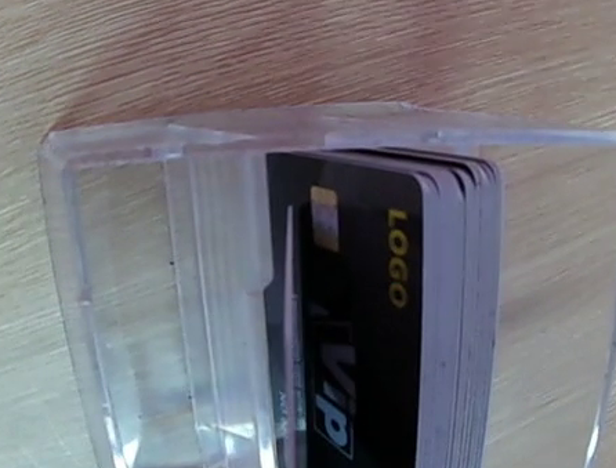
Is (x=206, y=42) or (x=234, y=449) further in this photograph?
(x=234, y=449)

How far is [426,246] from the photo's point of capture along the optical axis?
83 mm

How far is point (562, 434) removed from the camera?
0.602ft

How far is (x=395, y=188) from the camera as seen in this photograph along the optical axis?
3.43 inches

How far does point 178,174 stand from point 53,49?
4.6cm

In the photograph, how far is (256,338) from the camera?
0.152 metres

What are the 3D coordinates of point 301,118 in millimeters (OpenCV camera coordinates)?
(-1, -29, 142)

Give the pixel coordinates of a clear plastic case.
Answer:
[131,341]

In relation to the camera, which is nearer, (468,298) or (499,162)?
(468,298)

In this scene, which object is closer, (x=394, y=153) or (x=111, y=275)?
(x=394, y=153)

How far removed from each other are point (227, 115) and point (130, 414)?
0.086 meters

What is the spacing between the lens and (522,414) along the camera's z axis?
178 millimetres

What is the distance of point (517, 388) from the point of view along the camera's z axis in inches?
6.86

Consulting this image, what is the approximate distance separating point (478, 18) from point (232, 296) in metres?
0.099

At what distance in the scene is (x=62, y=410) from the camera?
5.90 inches

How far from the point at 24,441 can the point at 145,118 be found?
3.99 inches

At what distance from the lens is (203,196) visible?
0.468 ft

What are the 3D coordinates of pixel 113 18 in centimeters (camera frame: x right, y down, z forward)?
(-4.7, -5.3, 12.9)
